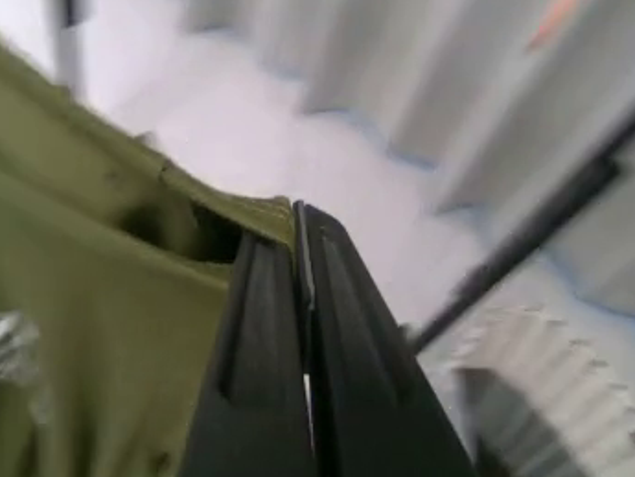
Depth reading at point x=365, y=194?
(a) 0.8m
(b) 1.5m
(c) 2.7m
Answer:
(b)
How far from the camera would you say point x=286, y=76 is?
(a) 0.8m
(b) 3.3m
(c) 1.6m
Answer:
(c)
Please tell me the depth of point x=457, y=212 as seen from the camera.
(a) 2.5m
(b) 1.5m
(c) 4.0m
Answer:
(b)
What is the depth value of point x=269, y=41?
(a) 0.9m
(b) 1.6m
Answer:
(b)
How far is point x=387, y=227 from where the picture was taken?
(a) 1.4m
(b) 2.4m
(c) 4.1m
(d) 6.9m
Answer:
(a)
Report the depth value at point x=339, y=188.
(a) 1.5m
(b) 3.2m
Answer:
(a)
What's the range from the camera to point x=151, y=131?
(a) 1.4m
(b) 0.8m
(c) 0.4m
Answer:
(a)
